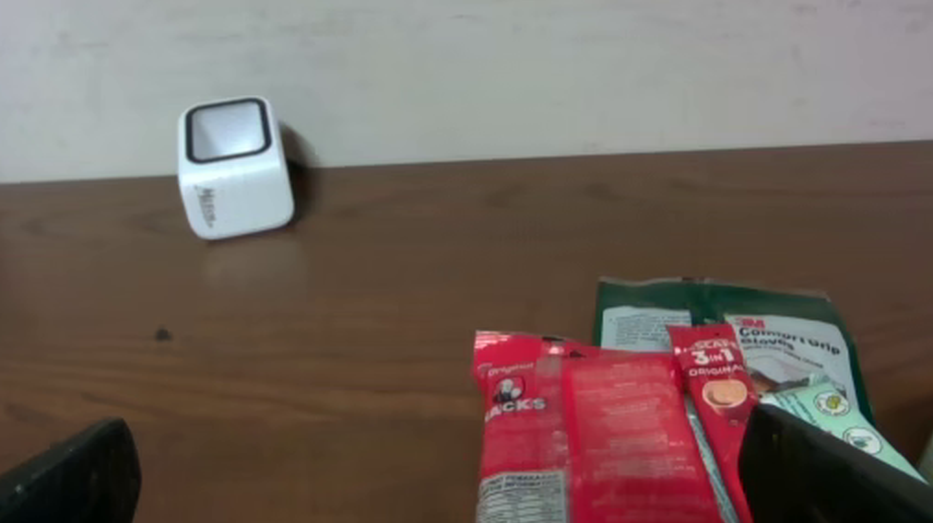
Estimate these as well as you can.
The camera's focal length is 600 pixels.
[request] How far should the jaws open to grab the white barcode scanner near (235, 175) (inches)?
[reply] 3.4 inches.
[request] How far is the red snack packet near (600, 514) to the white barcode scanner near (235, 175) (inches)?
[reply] 14.8 inches.
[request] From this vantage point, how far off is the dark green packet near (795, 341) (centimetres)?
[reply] 32.3 centimetres.
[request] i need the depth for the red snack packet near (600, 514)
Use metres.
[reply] 0.224 metres.
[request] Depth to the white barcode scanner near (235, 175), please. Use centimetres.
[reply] 48.3 centimetres.
